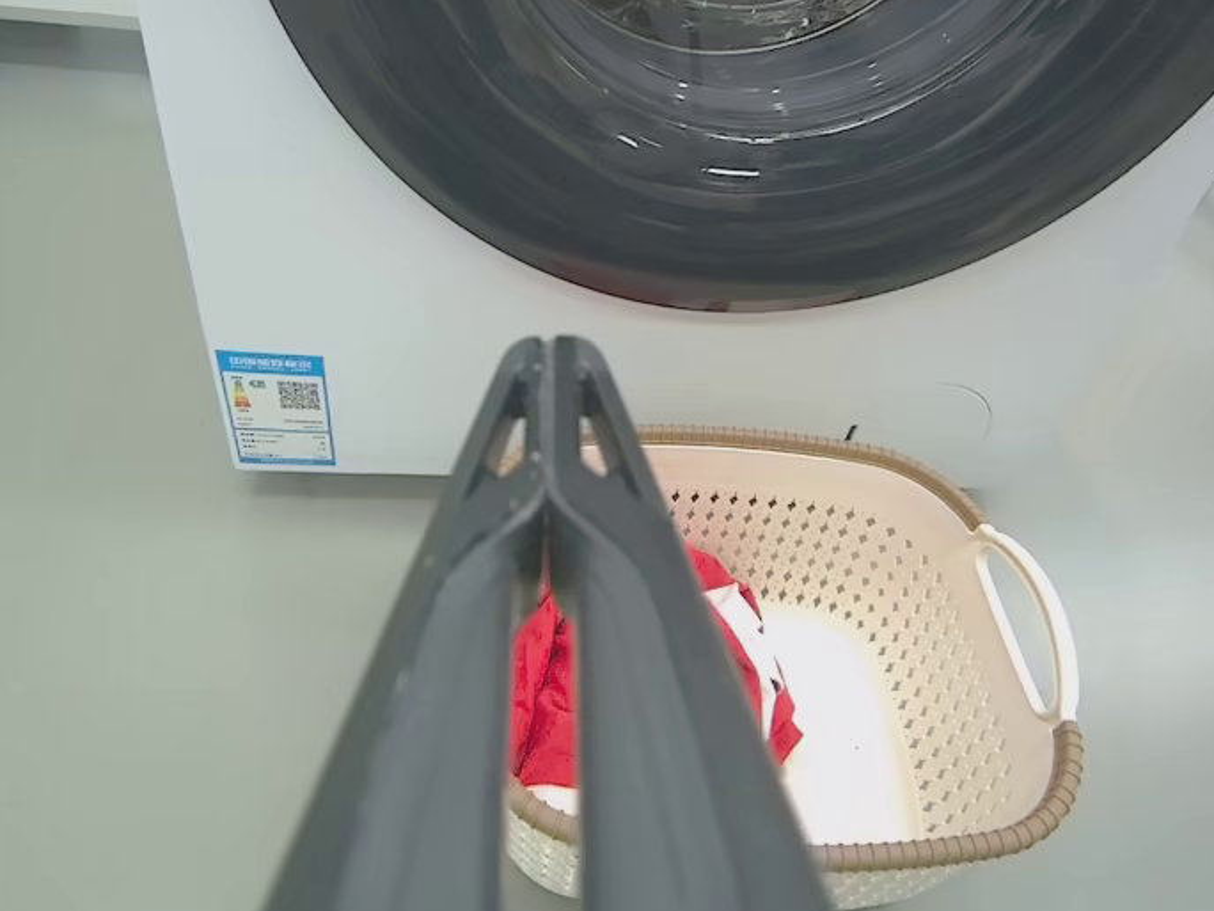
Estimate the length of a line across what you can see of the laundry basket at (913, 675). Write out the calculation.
True size ≈ 23.1 cm
Edge pixels: (815, 438), (990, 858)
Size in the image = √((990 - 815)² + (858 - 438)²) = 455 px
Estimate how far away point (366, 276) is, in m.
0.516
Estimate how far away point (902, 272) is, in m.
0.481
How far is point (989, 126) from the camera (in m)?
0.445
